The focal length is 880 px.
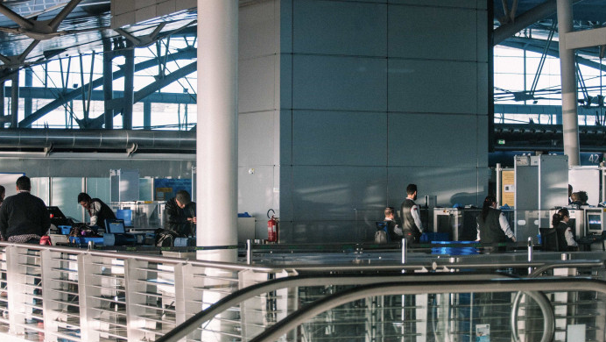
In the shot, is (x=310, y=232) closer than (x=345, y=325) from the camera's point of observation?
No

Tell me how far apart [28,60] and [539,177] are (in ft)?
95.4

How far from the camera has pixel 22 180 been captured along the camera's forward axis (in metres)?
11.3

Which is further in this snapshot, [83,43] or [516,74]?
[516,74]

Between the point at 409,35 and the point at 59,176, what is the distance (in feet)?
57.8

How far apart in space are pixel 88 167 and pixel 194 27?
55.9 feet

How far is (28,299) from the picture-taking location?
11.0 metres

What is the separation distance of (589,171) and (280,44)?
460 inches

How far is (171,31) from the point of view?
39380 mm

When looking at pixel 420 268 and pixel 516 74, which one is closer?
pixel 420 268

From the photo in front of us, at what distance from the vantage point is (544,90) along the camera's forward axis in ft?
179

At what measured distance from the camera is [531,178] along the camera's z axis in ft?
59.4

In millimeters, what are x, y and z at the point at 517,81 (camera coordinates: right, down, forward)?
(13500, -5659, 55294)

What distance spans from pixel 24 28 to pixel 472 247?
1619 cm

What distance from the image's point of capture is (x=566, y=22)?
86.2ft

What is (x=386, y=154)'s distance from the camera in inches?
665

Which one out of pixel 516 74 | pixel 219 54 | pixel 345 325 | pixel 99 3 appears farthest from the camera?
pixel 516 74

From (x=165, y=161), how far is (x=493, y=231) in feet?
64.2

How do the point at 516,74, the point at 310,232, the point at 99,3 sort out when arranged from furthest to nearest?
the point at 516,74
the point at 99,3
the point at 310,232

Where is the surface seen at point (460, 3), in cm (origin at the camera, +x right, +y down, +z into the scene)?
(307, -328, 1716)

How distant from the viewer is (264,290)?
5.35 meters

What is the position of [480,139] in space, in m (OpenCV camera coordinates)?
(3.54, -0.62, 17.54)

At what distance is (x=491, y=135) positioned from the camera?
20.5 meters
